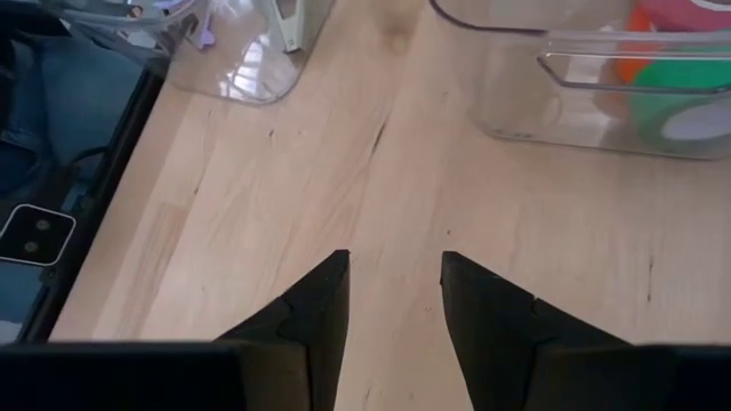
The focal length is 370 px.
Checking alignment with the plain pink roll: does the arm go left or right?
Answer: right
Would the plain pink roll remain out ahead of the end effector after it moves 5.9 in forward? Reply YES or NO.
Answer: NO
